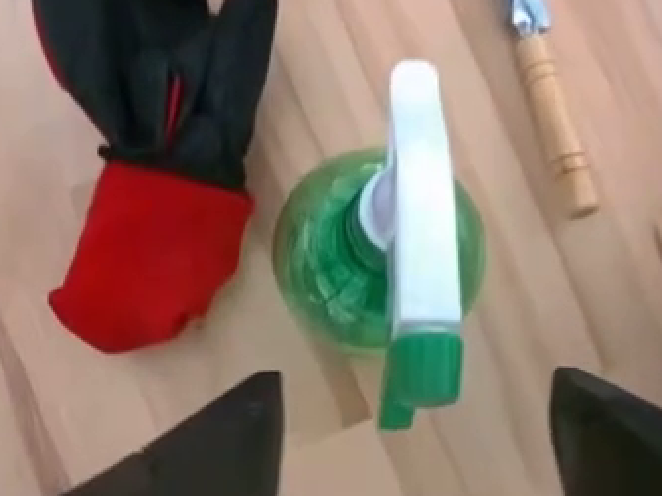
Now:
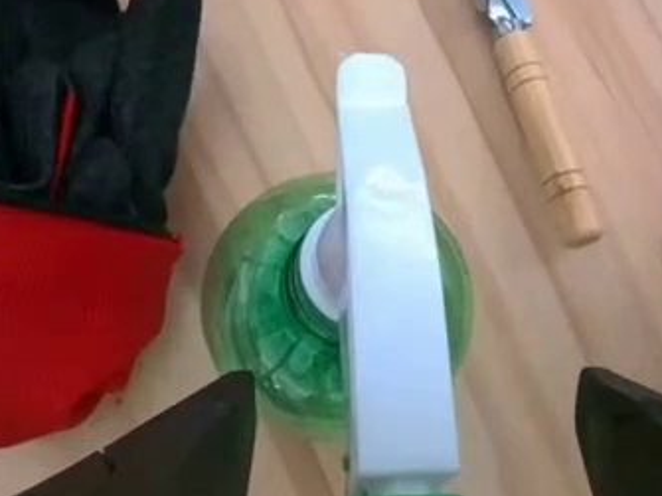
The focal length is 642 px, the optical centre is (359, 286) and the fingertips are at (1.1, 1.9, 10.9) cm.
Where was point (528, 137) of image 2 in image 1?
[540, 124]
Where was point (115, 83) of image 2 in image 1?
[209, 72]
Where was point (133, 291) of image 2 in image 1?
[219, 237]
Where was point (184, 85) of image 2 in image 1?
[261, 75]
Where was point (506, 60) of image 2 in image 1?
[525, 58]
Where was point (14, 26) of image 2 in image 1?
[132, 26]
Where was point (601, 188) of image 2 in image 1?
[600, 169]
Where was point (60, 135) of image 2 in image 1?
[168, 111]
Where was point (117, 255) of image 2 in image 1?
[209, 207]
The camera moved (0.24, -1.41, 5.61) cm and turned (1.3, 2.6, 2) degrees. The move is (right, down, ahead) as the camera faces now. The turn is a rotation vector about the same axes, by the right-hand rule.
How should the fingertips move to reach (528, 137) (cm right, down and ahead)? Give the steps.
Match in image 1: (540, 124)
Lens distortion: small
With the camera's turn undone = (540, 124) rotated by (-1.3, -2.6, -2) degrees = (503, 136)
Disparity in x = 503 − 528 = -25 px
Pixels from centre = 503 − 359 = 144 px
Depth = (focal length × move right − pixels from centre × move ahead) / disparity = (642 × 0.24 − 144 × 5.61) / (-25) = (154.08 − 807.84) / (-25) = -653.76 / (-25) = 26.2 cm
Right of the camera = (x − centre x) × depth / focal length = (528 − 359) × 26.2 / 642 = 6.9 cm
Down from the camera = (y − centre y) × depth / focal length = (137 − 286) × 26.2 / 642 = -6.1 cm
Offset = (right, down, depth) − fingertips = (6.9, -6.1, 26.2) − (1.1, 1.9, 10.9) = (5.8, -8.0, 15.3) cm
Is that point where the fingertips would close? no
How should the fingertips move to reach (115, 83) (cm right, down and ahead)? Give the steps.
Match in image 1: (209, 72)
Lens distortion: small
With the camera's turn undone = (209, 72) rotated by (-1.3, -2.6, -2) degrees = (172, 91)
Disparity in x = 172 − 115 = 57 px
Pixels from centre = 172 − 359 = -187 px
Depth = (focal length × move right − pixels from centre × move ahead) / disparity = (642 × 0.24 − (-187) × 5.61) / 57 = (154.08 − (-1049.07)) / 57 = 1203.15 / 57 = 21.1 cm
Right of the camera = (x − centre x) × depth / focal length = (115 − 359) × 21.1 / 642 = -8.0 cm
Down from the camera = (y − centre y) × depth / focal length = (83 − 286) × 21.1 / 642 = -6.7 cm
Offset = (right, down, depth) − fingertips = (-8.0, -6.7, 21.1) − (1.1, 1.9, 10.9) = (-9.1, -8.6, 10.2) cm
Is that point where the fingertips would close? no
